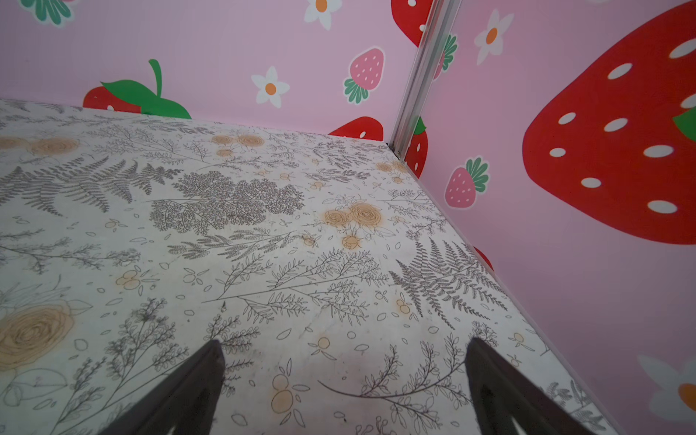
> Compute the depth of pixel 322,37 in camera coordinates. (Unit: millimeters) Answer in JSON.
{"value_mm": 419}
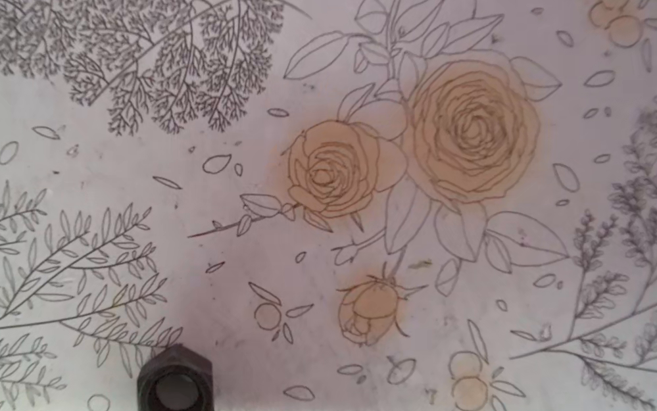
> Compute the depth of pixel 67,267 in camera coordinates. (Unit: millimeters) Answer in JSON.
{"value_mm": 114}
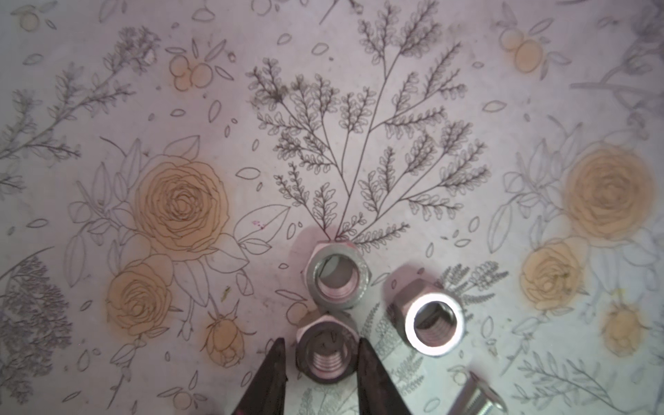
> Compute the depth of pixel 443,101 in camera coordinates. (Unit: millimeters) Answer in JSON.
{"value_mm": 92}
